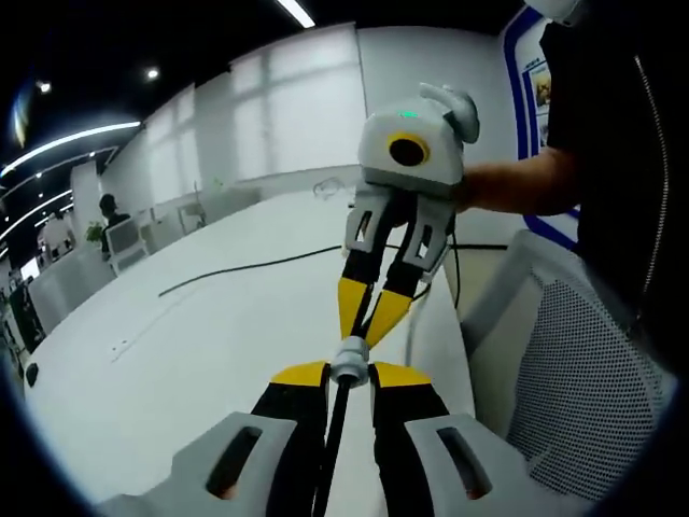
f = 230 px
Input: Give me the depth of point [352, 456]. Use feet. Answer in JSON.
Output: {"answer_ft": 0.5}
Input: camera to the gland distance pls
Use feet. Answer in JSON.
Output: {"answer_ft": 0.4}
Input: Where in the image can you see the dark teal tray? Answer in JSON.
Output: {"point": null}
